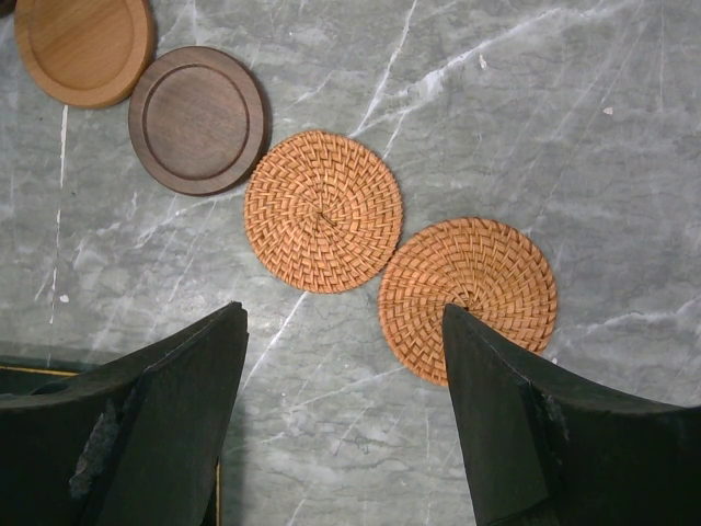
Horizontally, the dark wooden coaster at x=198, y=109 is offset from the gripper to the left.
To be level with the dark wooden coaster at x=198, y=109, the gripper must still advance 15.8 centimetres.
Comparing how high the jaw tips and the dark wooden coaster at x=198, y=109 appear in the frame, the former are lower.
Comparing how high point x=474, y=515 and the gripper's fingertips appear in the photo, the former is lower.
